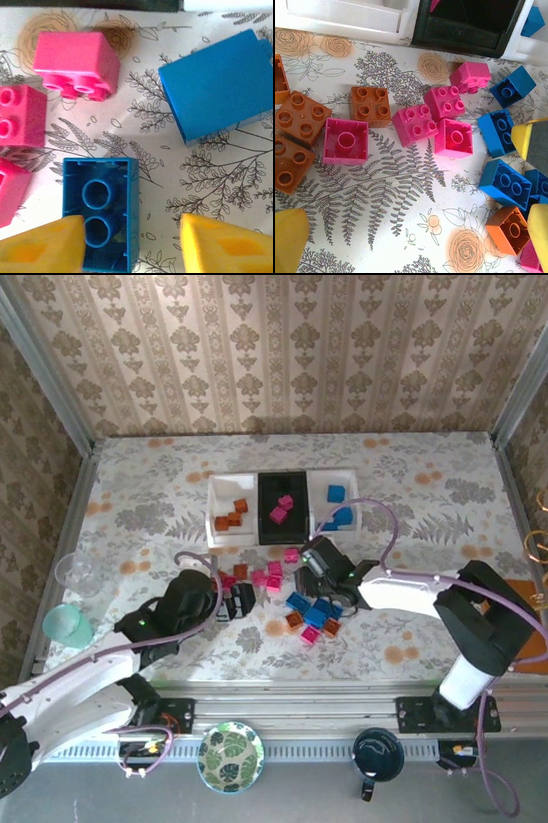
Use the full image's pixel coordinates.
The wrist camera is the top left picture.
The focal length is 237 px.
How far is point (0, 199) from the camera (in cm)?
11.3
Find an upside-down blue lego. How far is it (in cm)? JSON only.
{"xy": [101, 213], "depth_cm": 10.8}
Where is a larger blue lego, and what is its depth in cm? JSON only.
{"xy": [225, 85], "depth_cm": 8.7}
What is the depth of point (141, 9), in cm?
10.5
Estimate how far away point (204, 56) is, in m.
0.090
